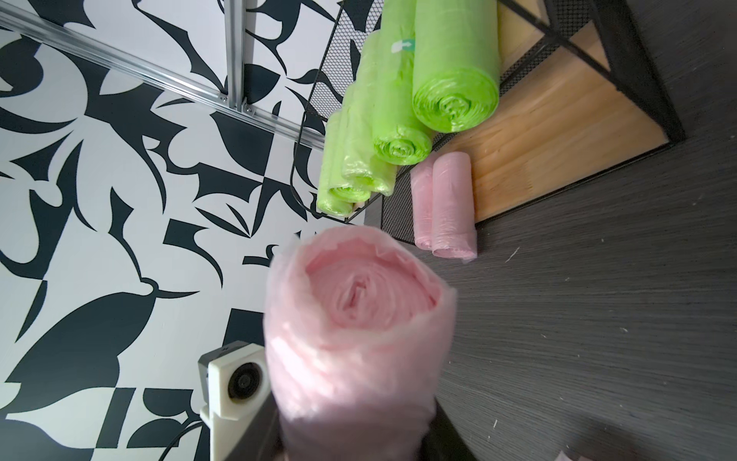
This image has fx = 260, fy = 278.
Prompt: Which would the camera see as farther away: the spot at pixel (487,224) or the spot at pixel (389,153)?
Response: the spot at pixel (487,224)

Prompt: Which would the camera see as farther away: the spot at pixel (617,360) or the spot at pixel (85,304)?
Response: the spot at pixel (85,304)

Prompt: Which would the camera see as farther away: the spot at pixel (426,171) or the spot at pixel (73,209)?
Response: the spot at pixel (73,209)

